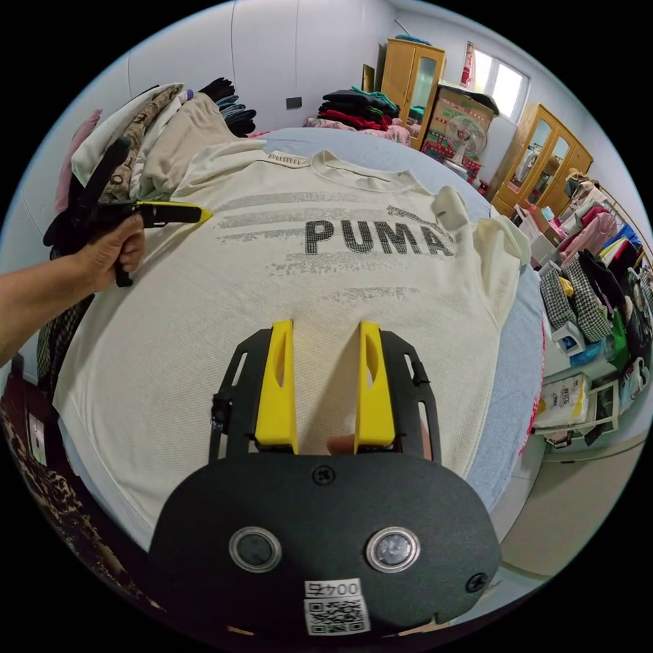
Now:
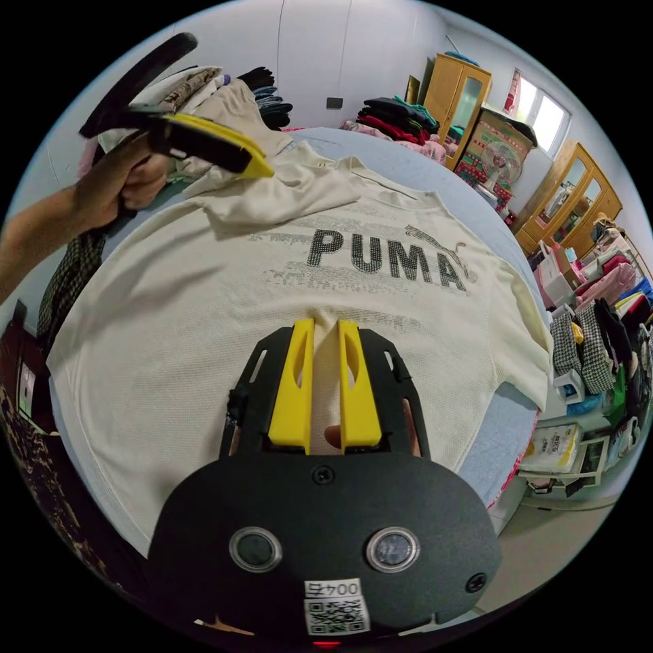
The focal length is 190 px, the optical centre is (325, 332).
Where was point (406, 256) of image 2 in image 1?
[393, 234]
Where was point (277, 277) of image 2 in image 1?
[279, 269]
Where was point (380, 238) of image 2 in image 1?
[367, 221]
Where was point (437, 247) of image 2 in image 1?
[419, 221]
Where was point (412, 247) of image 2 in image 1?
[397, 224]
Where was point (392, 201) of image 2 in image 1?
[369, 186]
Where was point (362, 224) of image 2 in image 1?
[348, 211]
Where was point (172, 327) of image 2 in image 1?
[183, 335]
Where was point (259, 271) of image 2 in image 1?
[261, 267]
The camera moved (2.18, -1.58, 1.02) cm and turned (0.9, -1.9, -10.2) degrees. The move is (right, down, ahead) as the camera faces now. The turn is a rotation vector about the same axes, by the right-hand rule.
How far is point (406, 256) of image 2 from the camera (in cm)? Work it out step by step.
Match in image 1: (393, 234)
Lens distortion: too large to triangulate
Estimated depth ≈ 23.6 cm
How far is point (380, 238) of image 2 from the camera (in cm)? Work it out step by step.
Match in image 1: (367, 221)
Lens distortion: too large to triangulate
Estimated depth ≈ 24.7 cm
